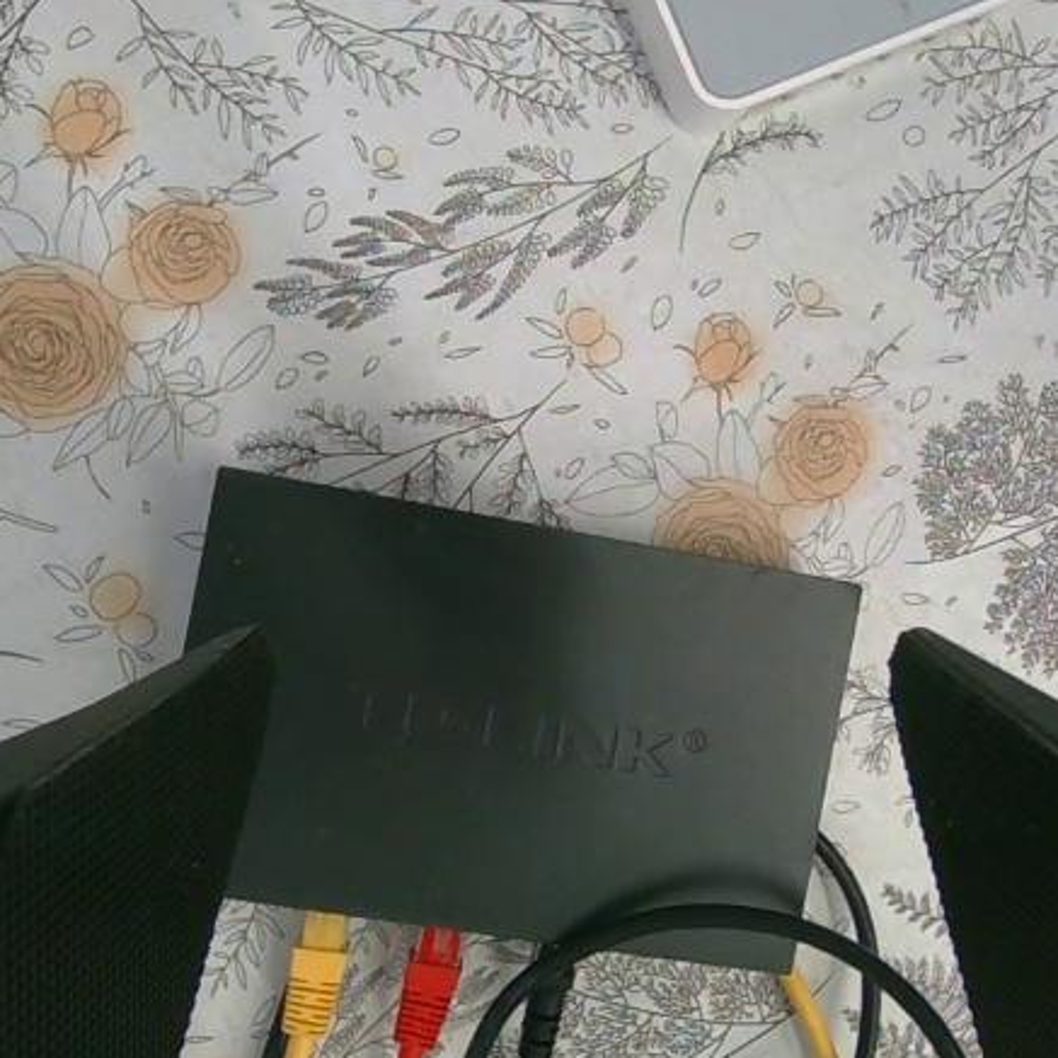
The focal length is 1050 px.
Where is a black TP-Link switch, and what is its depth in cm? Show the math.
Pixel: (555, 710)
Edge pixels: (468, 930), (539, 527)
Size in the image = √((539 − 468)² + (930 − 527)²) = 409 px
Real size ≈ 9.8 cm
Depth = focal length × real size ÷ size in the image = 1050 × 9.8 ÷ 409 = 25.2 cm
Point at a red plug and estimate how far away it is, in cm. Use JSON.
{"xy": [434, 959], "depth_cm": 25.5}
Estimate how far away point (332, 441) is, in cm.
26.9
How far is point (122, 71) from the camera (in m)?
0.258
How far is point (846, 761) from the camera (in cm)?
29.7
